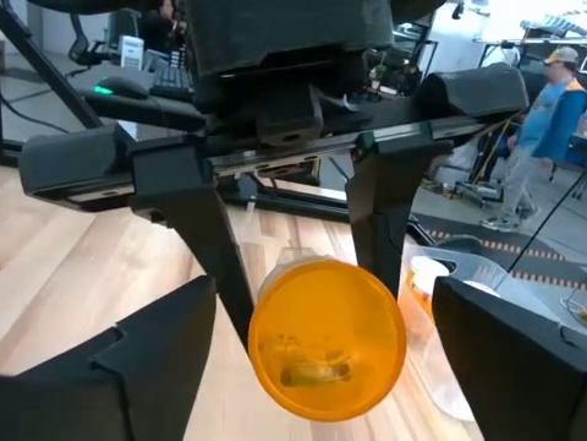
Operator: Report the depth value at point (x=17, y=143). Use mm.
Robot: Roughly 637mm from the viewpoint.
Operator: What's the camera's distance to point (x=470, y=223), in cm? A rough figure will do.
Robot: Roughly 350cm.
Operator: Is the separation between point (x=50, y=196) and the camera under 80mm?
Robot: No
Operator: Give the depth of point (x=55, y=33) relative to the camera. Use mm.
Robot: Around 4436mm.
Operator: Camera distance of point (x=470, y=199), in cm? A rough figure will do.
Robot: It's 437cm away.
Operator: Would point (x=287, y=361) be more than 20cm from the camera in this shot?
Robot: No
